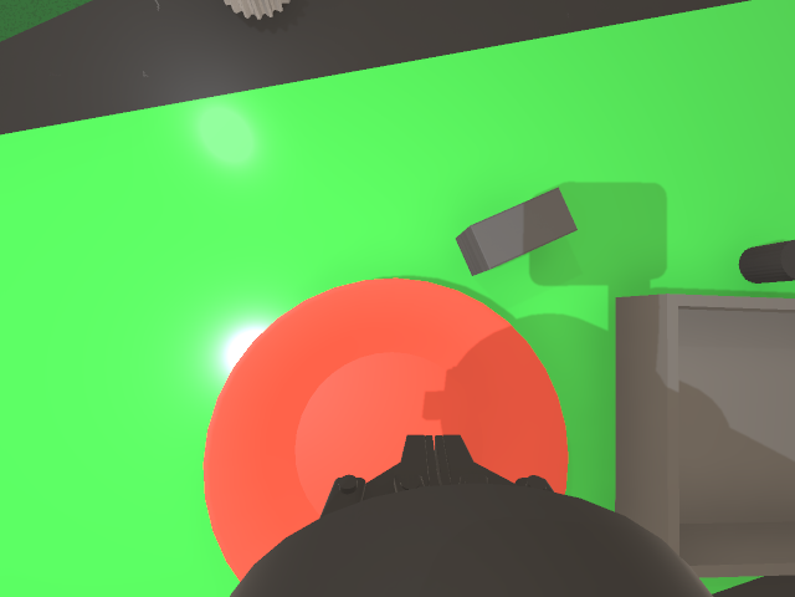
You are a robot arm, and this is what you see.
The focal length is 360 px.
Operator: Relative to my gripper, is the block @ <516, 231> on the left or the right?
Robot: right
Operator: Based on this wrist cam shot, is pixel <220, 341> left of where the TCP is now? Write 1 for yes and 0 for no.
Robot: 1
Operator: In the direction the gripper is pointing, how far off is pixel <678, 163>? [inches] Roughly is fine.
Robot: roughly 6 in
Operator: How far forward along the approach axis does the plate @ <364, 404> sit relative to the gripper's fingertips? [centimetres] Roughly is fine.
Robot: roughly 8 cm
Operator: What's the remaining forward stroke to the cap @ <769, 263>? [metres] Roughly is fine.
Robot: roughly 0.12 m
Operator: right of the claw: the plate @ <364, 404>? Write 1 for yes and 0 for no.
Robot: 0
